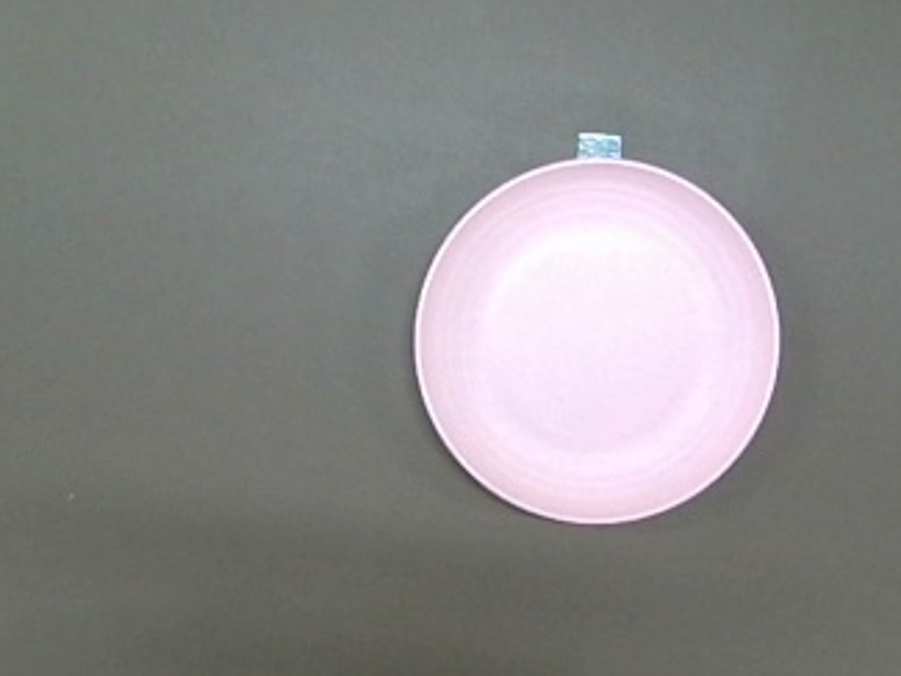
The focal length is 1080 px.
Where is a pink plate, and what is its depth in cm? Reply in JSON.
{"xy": [600, 325], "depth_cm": 60.0}
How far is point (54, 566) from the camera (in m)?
0.606
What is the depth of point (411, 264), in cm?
60.0
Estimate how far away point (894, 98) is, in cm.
60.3
